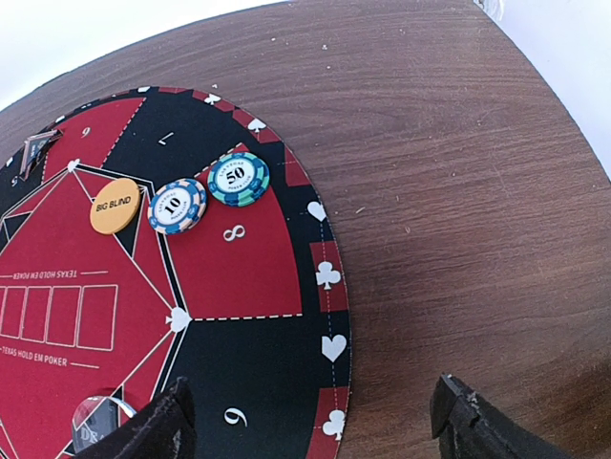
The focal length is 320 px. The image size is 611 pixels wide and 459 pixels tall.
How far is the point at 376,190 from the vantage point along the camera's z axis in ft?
0.680

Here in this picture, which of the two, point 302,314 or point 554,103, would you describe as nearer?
point 302,314

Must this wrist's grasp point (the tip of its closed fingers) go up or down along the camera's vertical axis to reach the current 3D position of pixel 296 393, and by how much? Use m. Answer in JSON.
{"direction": "down", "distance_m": 0.033}

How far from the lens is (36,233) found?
8.81 inches

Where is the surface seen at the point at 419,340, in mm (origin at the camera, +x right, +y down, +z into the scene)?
(60, 62, 164)

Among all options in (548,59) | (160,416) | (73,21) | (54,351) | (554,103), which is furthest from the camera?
(73,21)

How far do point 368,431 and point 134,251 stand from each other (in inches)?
7.40

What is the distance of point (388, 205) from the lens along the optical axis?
0.663 feet

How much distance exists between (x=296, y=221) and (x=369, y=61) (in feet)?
0.572

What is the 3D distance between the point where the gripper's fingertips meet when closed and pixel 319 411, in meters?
0.073

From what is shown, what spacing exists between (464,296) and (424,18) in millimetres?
308

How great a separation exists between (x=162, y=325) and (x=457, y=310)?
6.92 inches

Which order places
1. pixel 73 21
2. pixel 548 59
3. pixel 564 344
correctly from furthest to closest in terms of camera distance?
pixel 73 21 > pixel 548 59 > pixel 564 344

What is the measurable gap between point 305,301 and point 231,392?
67mm

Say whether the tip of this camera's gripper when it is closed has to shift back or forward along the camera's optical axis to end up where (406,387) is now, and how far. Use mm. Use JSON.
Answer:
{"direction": "forward", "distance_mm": 61}

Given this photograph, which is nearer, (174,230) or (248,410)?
(248,410)

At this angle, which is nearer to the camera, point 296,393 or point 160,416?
point 160,416

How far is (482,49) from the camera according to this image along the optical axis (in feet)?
0.888

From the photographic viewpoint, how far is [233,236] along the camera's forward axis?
0.658ft

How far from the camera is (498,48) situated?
271mm

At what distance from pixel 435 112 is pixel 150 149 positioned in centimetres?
23.6

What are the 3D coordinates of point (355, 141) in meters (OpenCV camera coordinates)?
(0.033, -0.062, 0.228)

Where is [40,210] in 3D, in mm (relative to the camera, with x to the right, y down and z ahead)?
(-257, -15, 235)

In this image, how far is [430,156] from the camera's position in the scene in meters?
0.216

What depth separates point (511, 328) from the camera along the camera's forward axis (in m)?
0.159

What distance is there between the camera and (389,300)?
176mm

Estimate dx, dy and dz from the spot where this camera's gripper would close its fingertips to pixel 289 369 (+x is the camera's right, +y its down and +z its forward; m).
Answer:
(-0.013, 0.022, 0.071)
